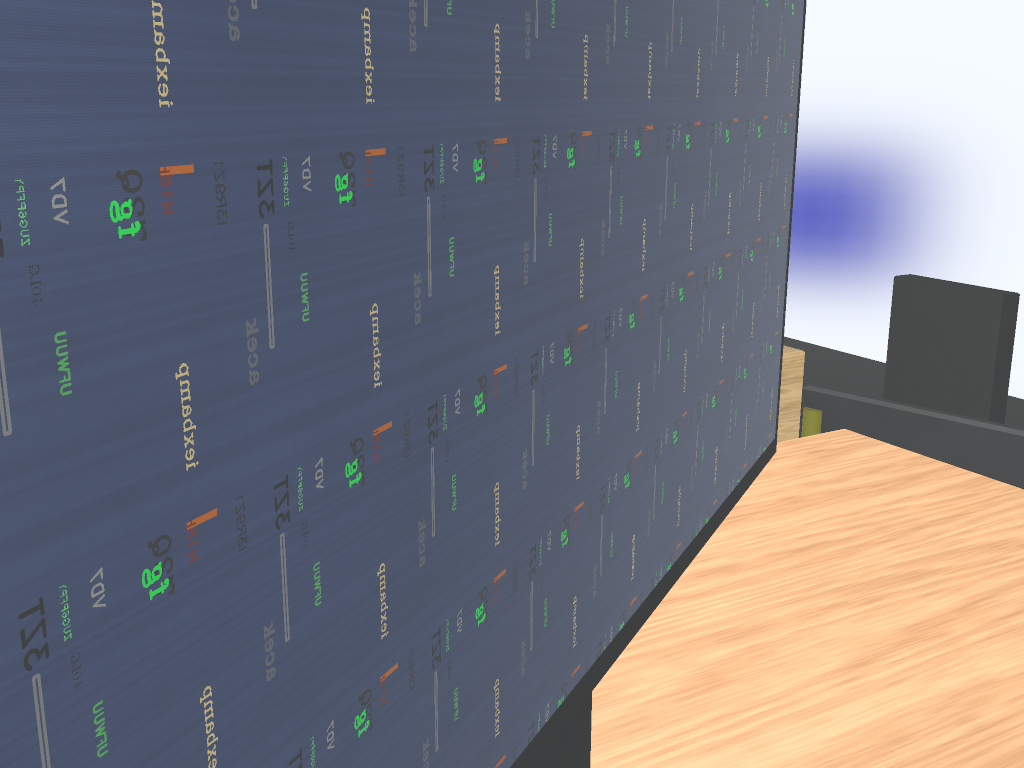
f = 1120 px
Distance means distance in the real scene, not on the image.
So how far is the spot at (572,721) from the spot at (77,384)? Roughly is fine.
=> 0.28m
Can you tell if the spot at (622,671) is closer to the camera than the spot at (671,544)?
=> No
What's the camera depth reading for the spot at (77,384)? Roughly is fine.
=> 0.16m
Please verify whether the lens is less than 0.3m from the spot at (122,175).
=> Yes
How far is the spot at (254,538) to the spot at (671,544)? Roughly is fine.
=> 0.28m
